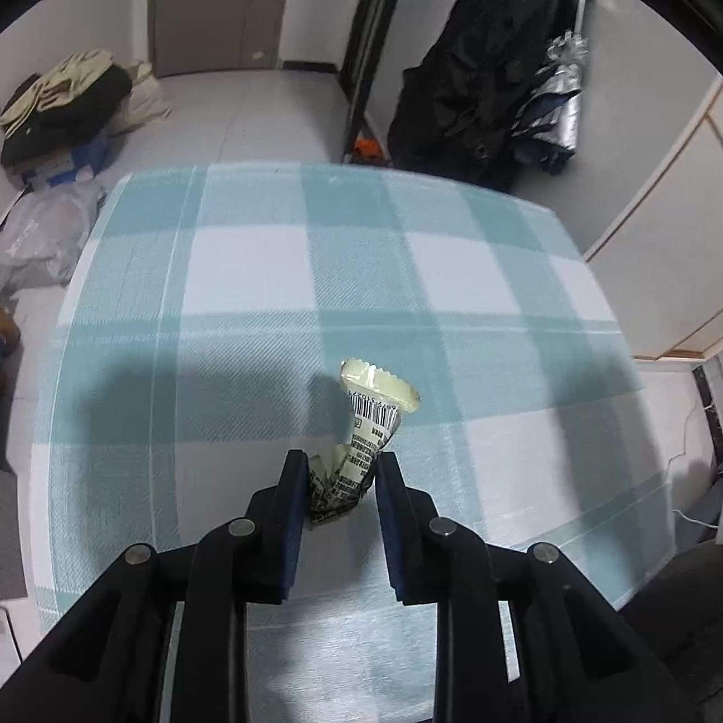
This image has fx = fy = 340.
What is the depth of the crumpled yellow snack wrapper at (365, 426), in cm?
12.5
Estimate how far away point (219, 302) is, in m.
0.176
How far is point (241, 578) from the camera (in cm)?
6.5
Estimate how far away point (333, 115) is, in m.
1.167
